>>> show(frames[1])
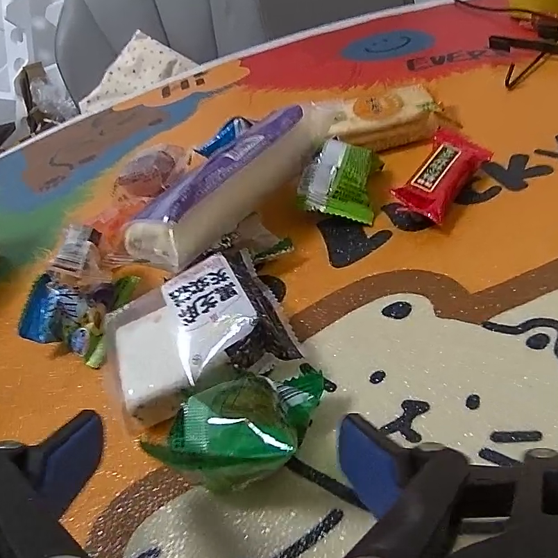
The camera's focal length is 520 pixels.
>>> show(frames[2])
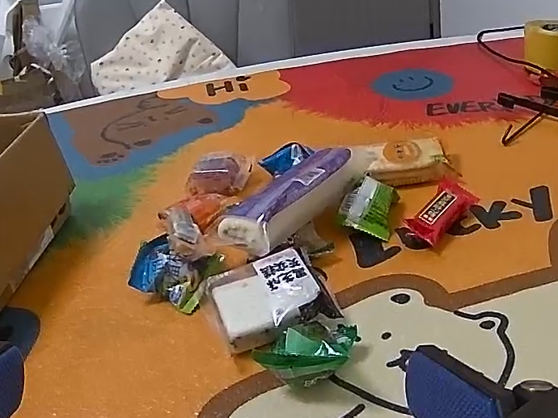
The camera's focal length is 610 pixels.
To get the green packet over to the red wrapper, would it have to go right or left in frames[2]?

right

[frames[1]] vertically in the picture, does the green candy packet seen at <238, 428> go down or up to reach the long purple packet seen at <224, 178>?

up

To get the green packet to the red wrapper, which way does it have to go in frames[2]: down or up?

up

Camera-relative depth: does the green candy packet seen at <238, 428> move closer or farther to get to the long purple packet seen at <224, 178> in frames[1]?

farther

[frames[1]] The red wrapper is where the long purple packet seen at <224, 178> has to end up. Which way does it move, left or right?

right

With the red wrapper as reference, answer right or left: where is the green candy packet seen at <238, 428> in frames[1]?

left

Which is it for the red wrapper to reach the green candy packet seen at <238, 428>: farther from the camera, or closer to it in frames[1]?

closer

